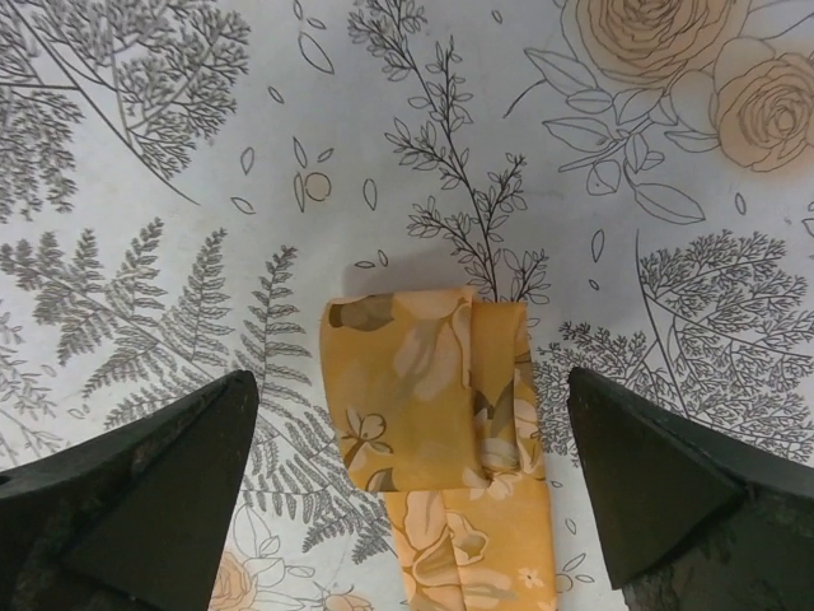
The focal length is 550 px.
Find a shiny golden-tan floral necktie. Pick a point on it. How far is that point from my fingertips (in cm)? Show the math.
Where the fingertips would meet: at (410, 379), depth ≈ 14.9 cm
Shiny golden-tan floral necktie: at (425, 350), depth ≈ 13.0 cm
Ahead = object depth − fingertip depth = 13.0 − 14.9 = -1.9 cm
Right of the fingertips ≈ 0.4 cm
Down from the fingertips ≈ -0.9 cm
Straight-line distance = √(ahead² + right² + down²) = √((-1.9)² + 0.4² + (-0.9)²) = 2.1 cm
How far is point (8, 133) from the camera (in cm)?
14.4
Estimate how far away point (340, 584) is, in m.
0.205
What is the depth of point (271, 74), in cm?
13.5
